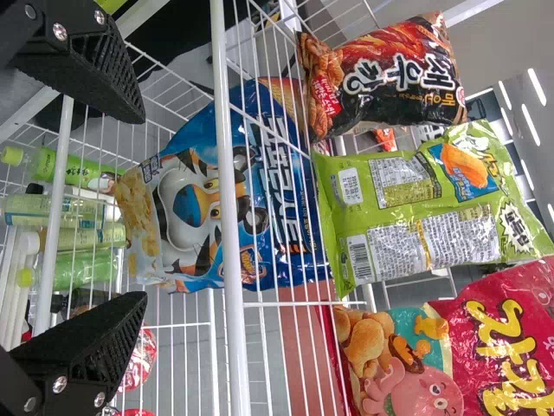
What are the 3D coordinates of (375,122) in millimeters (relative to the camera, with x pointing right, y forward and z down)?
(119, 428, -105)

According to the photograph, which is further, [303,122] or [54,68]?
[303,122]

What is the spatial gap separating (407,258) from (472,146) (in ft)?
0.474

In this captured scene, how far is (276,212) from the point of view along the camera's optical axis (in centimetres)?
40.8

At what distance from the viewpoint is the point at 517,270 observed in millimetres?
300

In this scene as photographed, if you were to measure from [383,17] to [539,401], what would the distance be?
1845 millimetres

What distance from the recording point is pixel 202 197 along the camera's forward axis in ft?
1.385

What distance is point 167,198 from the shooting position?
43.3cm

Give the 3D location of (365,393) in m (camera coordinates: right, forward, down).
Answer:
(0.072, 0.288, 0.159)

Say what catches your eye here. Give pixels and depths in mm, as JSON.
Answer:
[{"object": "black bag", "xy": [390, 78], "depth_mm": 386}]

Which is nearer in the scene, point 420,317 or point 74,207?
point 420,317

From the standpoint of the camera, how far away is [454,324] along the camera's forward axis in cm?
27.4

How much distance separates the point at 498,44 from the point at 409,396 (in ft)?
6.685

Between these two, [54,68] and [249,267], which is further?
[249,267]

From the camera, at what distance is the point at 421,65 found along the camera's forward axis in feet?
1.261

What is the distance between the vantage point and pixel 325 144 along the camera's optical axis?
1.558ft

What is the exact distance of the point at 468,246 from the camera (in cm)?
33.7

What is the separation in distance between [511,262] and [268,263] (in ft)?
0.837
